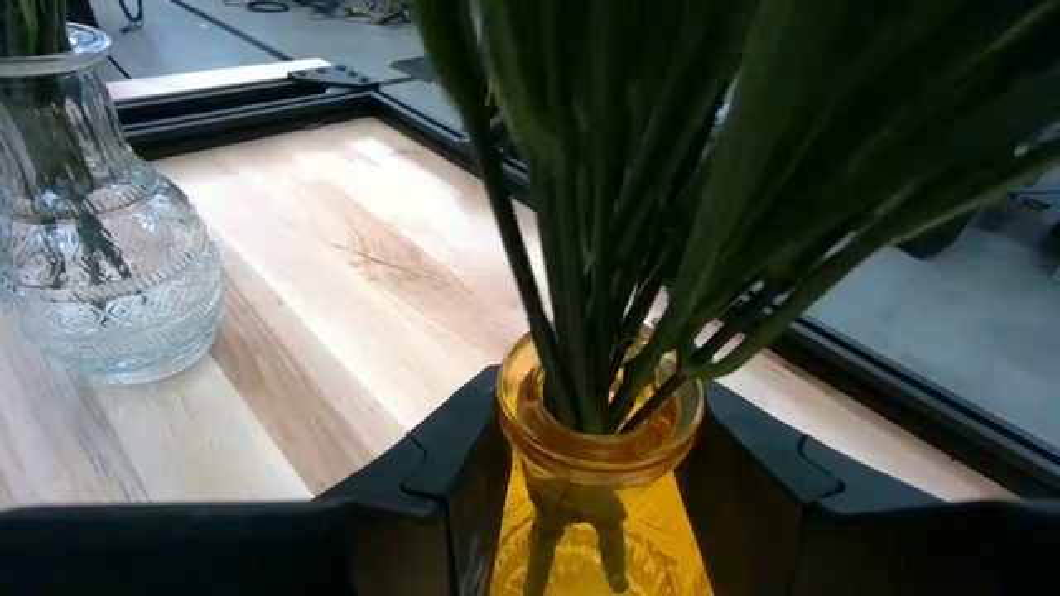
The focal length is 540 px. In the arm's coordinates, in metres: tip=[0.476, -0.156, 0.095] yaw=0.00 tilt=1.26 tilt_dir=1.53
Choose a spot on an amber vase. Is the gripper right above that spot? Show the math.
Amber vase: at (598, 538)
Going straight down, the gripper lands: below the image
Gap right in the image ≈ 0.000 m
Gap up in the image ≈ -0.028 m (as if seen from straight overhead; perspective puts the point's pixel above the landing spot)
Image right, in the arm's axes = (cos(yaw), sin(yaw)) = (cos(0.00), sin(0.00)) = (1.000, 0.000)
Image up, in the arm's axes = (-sin(yaw), cos(yaw)) = (0.000, 1.000)
Move = gap right · image right + gap up · image up = 0.000 · (1.000, 0.000) + (-0.028) · (0.000, 1.000) = (0.000, -0.028) m
New position = tip + move = (0.476, -0.156) + (0.000, -0.028) = (0.476, -0.184) m
Length of the move = √(0.000² + (-0.028)²) = 0.028 m
Lined up (within 0.02 m)? 0.028 ≥ 0.02, so no
